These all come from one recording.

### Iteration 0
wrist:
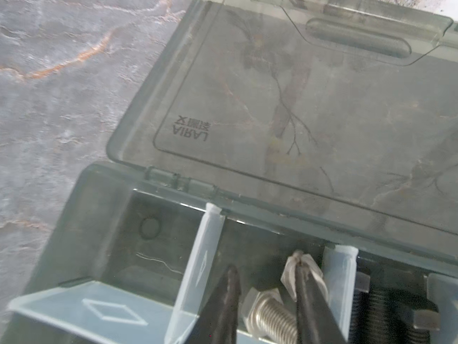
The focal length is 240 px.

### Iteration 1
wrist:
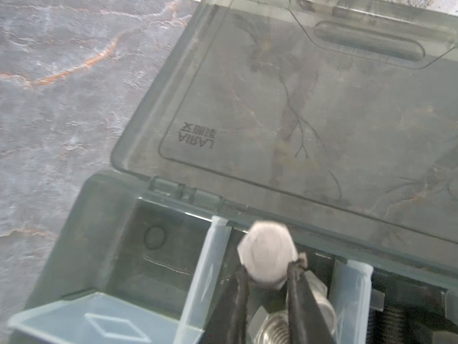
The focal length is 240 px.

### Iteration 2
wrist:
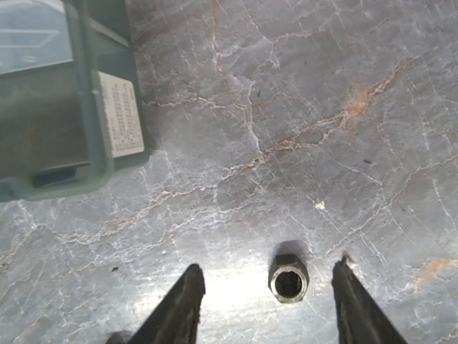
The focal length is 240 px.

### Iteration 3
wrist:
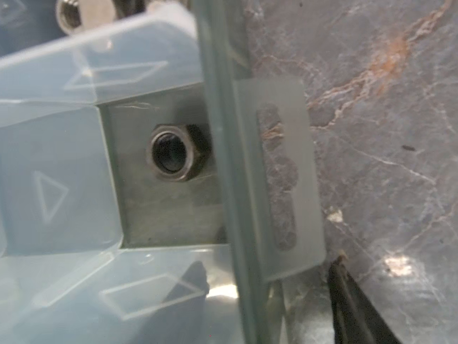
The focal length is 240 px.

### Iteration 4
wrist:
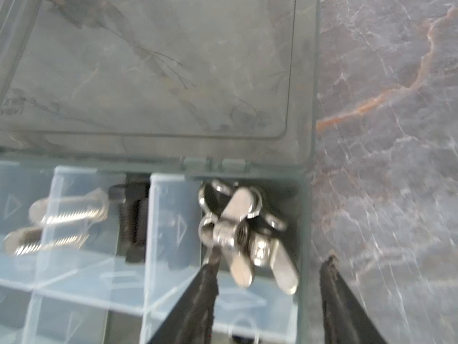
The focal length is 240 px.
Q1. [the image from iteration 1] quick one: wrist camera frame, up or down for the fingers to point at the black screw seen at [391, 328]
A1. Down

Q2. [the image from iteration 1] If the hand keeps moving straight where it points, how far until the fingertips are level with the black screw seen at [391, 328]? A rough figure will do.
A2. 12 mm

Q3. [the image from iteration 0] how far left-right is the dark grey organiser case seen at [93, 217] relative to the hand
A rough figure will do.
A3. 102 mm to the left

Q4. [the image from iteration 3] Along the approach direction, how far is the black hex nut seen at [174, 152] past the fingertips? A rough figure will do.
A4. 28 mm

